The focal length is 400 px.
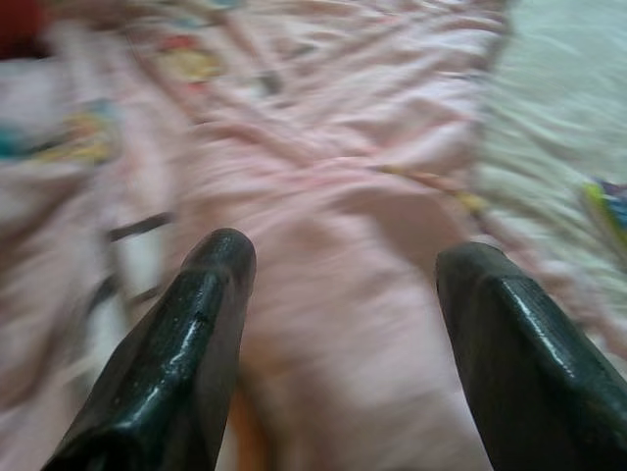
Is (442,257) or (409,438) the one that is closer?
(442,257)

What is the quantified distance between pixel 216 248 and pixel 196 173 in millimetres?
194

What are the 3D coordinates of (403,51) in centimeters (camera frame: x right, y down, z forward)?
(9.9, -20.4, 43.4)

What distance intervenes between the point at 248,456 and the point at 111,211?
0.615 ft

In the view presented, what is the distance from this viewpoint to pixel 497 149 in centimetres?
38.8

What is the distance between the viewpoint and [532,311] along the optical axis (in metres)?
0.064

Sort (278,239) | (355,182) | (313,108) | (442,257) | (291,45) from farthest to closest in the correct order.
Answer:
(291,45) → (313,108) → (355,182) → (278,239) → (442,257)

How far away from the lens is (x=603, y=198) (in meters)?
0.327

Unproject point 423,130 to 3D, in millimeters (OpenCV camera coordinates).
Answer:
(94, -89, 334)

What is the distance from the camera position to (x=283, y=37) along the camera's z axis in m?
0.508

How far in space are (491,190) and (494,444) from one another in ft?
1.018

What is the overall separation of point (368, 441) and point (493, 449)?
8.2cm

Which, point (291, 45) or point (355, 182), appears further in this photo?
point (291, 45)

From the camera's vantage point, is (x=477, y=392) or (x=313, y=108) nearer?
(x=477, y=392)

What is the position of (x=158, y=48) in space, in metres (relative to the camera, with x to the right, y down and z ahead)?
(-0.186, -0.224, 0.471)

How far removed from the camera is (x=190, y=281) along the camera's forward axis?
7.2cm

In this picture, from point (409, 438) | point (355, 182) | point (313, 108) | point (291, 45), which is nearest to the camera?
point (409, 438)

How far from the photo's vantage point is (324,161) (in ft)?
0.874

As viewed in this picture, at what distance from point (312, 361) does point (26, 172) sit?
0.208 metres

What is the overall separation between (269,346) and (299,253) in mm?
46

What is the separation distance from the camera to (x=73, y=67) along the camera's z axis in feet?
1.214

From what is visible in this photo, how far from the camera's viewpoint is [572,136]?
1.341ft

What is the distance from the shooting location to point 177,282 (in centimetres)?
7.3
